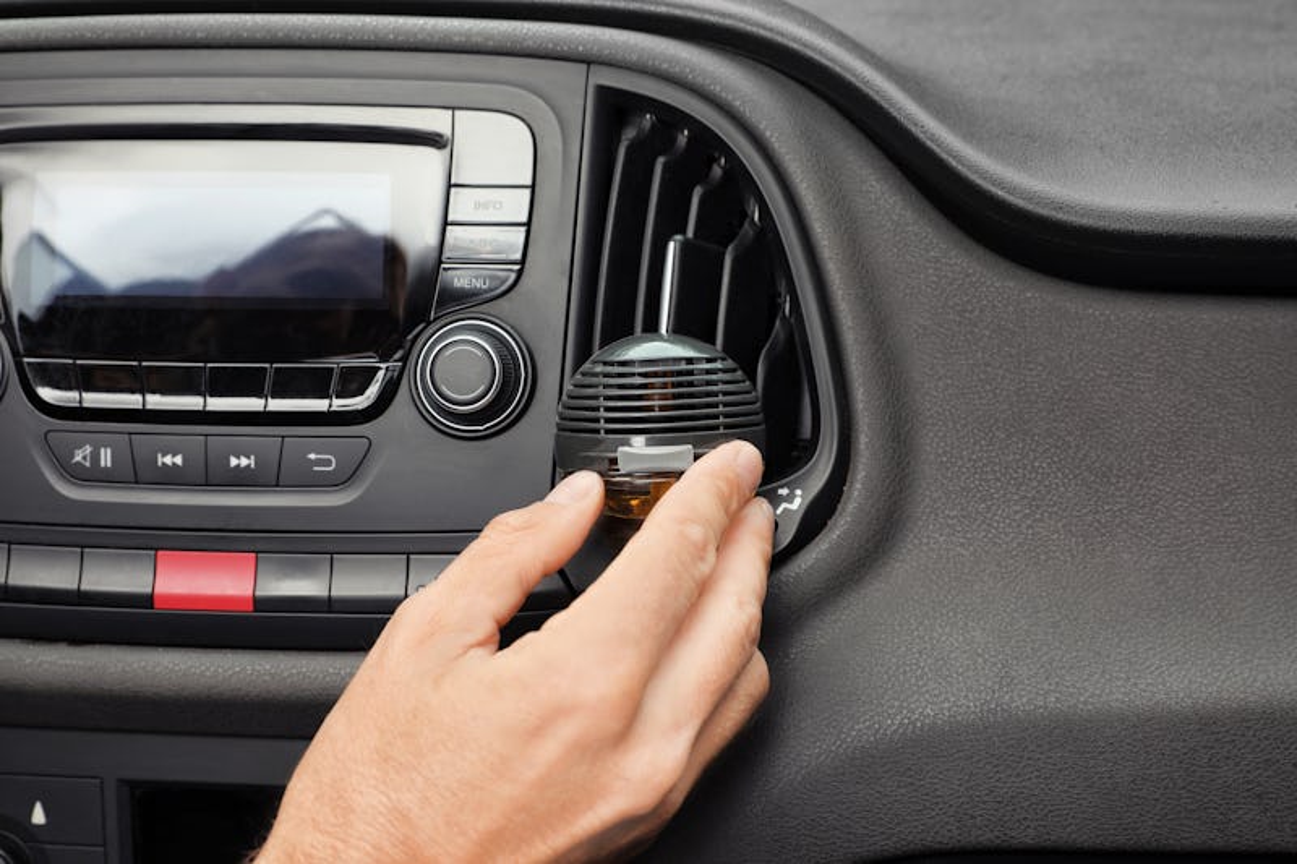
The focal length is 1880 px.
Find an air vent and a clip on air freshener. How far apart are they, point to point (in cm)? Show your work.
Air vent: at (688, 265), depth: about 54.5 cm
Clip on air freshener: at (649, 427), depth: about 48.5 cm
Offset in the image plane: about 4.8 cm
Depth offset = 54.5 - 48.5 = 6.0 cm
Distance = sqrt(offset in the image plane^2 + depth offset^2) = sqrt(4.8^2 + 6.0^2) = 7.7 cm
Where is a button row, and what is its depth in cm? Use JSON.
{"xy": [209, 386], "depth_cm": 53.8}
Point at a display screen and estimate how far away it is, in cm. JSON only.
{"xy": [206, 237], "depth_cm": 53.9}
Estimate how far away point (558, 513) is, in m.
0.47
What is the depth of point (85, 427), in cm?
54.5
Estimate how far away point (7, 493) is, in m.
0.55
